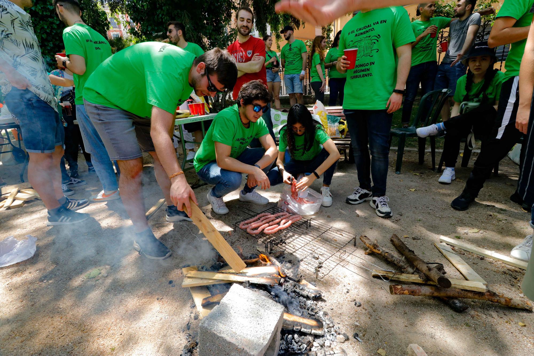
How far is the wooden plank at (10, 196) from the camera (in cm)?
406.2
